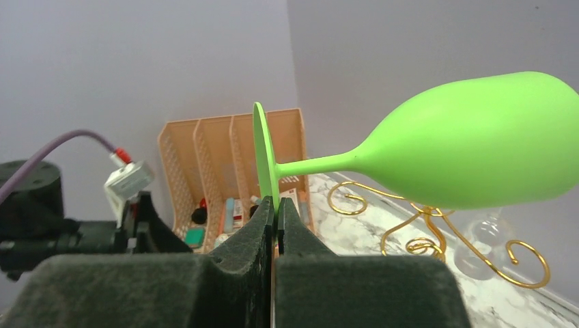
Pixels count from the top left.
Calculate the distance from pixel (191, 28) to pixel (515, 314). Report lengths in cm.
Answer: That's roughly 87.8 cm.
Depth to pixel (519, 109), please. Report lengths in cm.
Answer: I'd estimate 14.4 cm.
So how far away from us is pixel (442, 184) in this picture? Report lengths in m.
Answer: It's 0.151 m away.
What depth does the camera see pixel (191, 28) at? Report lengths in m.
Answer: Approximately 0.661 m.
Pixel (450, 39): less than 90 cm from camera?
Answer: yes
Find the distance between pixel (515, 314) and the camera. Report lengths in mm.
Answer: 547 mm or so.
